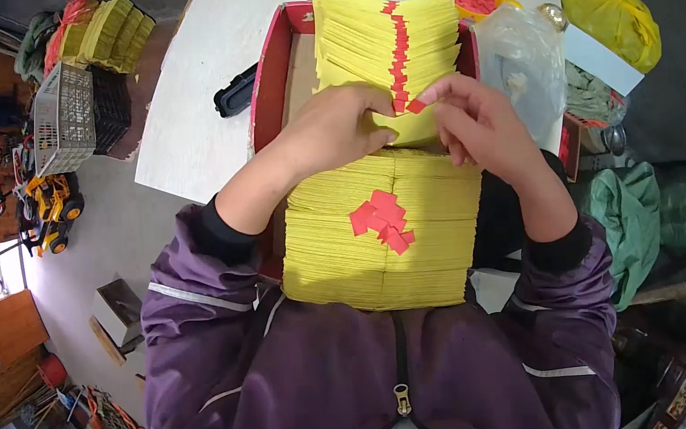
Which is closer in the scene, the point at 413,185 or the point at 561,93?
the point at 413,185

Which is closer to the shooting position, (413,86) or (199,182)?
(413,86)

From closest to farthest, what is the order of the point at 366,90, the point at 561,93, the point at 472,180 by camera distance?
the point at 366,90
the point at 472,180
the point at 561,93

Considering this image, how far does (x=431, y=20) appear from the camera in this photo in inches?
10.50

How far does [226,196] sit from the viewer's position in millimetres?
235

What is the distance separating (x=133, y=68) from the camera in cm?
110.0

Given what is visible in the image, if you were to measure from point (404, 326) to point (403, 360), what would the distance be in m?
0.045

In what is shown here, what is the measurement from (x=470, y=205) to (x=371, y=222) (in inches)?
4.54

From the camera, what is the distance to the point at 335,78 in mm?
312

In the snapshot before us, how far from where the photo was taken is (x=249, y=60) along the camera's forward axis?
0.405 meters

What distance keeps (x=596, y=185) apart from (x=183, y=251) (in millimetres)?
889

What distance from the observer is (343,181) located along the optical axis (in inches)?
11.42

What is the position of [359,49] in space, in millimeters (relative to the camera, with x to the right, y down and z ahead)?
(17, -191, 278)

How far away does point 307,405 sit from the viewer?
0.173 meters

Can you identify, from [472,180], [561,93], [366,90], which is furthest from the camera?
[561,93]

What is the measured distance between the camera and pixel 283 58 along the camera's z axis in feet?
1.226

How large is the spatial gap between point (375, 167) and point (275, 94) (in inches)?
8.17

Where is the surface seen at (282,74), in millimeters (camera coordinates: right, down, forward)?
(-97, -218, 383)

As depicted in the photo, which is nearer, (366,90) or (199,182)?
(366,90)

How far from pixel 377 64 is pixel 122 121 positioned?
157.3 cm

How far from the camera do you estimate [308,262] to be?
298mm

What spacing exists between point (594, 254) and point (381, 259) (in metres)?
0.250

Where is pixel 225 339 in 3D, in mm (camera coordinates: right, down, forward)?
(-117, 124, 235)
